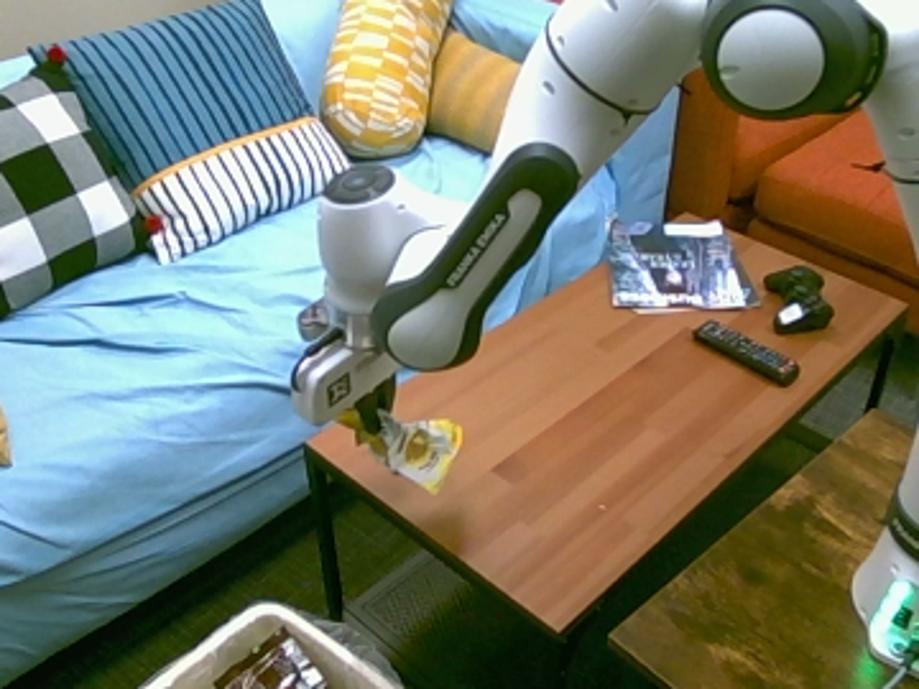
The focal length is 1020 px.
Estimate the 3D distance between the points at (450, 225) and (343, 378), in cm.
20.7
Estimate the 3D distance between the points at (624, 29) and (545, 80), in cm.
7.9
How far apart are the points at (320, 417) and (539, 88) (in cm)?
41.4
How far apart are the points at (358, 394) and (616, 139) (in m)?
0.405
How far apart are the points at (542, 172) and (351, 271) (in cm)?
23.1
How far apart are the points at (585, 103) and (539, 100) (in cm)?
3.7
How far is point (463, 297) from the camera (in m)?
0.858
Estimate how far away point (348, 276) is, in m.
0.941
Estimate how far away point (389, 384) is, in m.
1.110
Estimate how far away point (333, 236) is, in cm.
91.6
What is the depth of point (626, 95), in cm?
78.2
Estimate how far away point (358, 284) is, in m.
0.947
